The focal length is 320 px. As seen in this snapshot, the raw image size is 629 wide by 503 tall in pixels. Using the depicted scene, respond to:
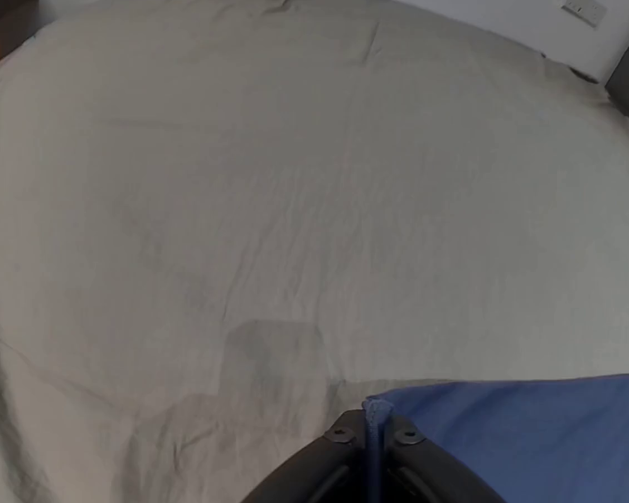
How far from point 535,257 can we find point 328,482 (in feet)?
0.755

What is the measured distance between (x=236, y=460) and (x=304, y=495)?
83mm

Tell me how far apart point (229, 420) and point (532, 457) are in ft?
0.542

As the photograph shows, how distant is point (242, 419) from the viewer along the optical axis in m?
0.135

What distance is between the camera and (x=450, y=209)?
227 millimetres

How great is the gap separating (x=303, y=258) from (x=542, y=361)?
0.167 meters

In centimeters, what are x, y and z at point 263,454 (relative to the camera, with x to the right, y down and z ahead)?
(-2.7, 9.1, 12.6)

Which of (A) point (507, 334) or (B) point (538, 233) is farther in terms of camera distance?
(B) point (538, 233)

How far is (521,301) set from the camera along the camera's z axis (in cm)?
18.3

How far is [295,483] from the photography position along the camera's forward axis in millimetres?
63

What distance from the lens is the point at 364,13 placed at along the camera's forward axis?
1.894ft

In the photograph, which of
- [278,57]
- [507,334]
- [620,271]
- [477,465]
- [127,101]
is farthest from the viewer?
[278,57]

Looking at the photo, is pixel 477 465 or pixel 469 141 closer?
pixel 477 465

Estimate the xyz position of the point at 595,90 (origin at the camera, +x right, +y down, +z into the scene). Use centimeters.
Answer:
(91.4, -59.3, 69.7)

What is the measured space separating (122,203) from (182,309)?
0.102 metres

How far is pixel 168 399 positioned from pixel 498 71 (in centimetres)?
69.2

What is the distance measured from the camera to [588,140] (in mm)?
383

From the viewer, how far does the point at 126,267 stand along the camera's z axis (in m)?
0.177

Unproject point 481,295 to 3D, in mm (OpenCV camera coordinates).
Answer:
(107, 28, 184)

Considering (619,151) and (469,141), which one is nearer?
(469,141)

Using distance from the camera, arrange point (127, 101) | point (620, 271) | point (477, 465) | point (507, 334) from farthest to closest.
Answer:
point (127, 101) > point (620, 271) > point (507, 334) > point (477, 465)

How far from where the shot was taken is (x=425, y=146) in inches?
10.73

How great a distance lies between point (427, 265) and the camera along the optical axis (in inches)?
7.64
